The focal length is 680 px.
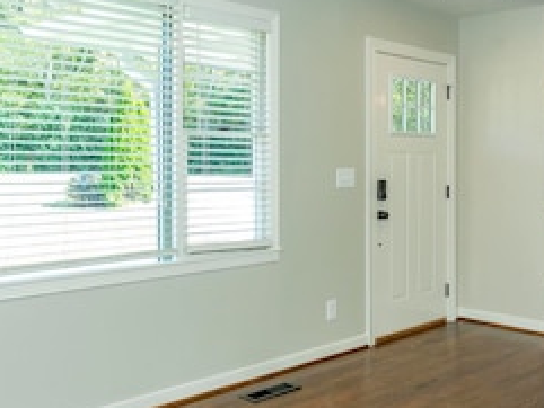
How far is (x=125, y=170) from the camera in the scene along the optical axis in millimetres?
3707

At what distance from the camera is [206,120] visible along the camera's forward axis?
4.01m

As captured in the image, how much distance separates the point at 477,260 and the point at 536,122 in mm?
1240

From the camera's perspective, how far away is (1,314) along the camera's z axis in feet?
10.9

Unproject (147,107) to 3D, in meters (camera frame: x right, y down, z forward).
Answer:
(-0.65, -0.53, 3.77)

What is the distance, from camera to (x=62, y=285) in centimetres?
348

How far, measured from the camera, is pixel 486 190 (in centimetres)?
544

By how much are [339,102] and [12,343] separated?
2.50m

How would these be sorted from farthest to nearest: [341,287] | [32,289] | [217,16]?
[341,287], [217,16], [32,289]

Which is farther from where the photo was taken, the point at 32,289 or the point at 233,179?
the point at 233,179

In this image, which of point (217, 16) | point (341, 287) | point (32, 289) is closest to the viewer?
point (32, 289)

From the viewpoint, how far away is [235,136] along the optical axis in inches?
163

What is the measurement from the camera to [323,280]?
4.67 metres

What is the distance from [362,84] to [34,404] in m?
2.85

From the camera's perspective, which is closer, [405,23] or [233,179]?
[233,179]

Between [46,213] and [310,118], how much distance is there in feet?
5.90

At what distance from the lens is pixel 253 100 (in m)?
4.23

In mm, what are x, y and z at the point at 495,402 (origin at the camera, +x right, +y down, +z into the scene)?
(1267, 1115, 3758)

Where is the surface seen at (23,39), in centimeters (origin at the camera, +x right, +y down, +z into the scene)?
(-113, -77, 331)

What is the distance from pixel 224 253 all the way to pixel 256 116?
86cm

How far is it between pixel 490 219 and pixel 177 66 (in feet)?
9.63

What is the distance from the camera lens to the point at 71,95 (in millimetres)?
3466

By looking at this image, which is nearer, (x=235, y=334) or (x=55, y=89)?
(x=55, y=89)
